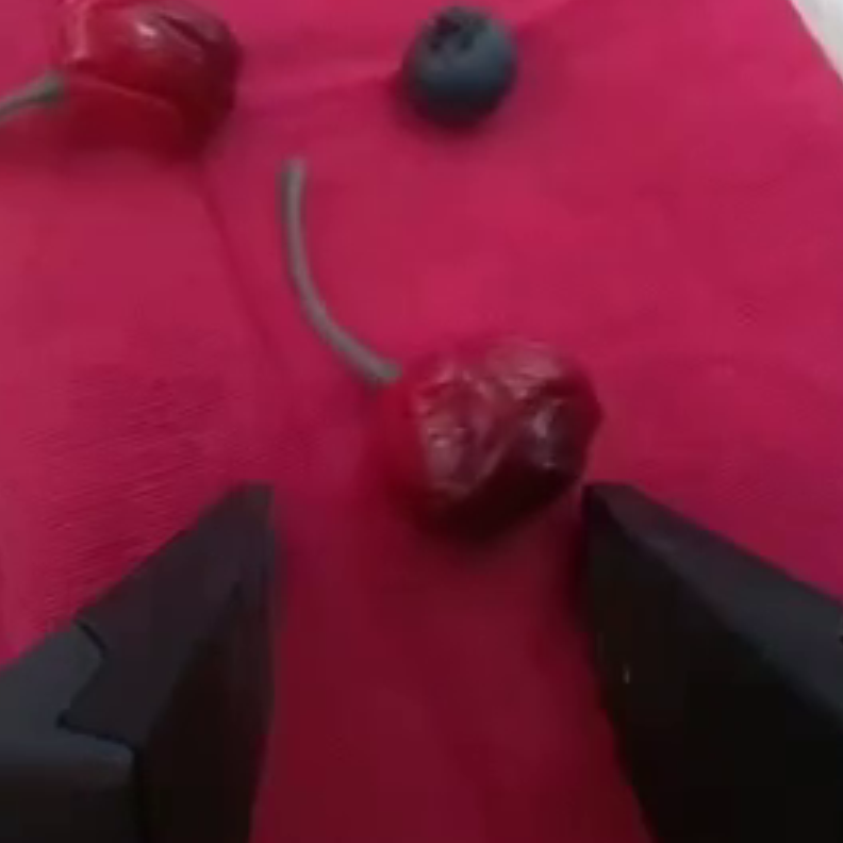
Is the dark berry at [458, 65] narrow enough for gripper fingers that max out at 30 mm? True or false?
True.
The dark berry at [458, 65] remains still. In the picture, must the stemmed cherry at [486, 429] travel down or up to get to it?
Up.
